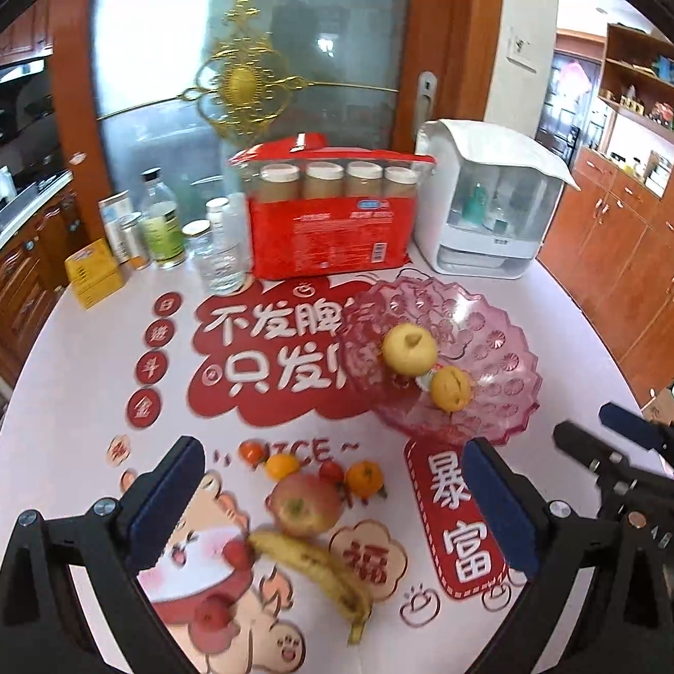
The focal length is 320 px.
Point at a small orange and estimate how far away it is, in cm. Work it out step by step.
Position in the image: (363, 478)
Edge pixels: (349, 489), (380, 468)
Size in pixels = √((380 − 349)² + (489 − 468)²) = 37 px
True size ≈ 3.7 cm
Depth = focal length × true size / size in pixels = 320 × 3.7 / 37 = 32.0 cm
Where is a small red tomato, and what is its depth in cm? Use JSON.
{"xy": [332, 471], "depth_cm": 31.4}
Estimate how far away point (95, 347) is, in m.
0.42
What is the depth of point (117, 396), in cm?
37.0
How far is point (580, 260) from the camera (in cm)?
153.8
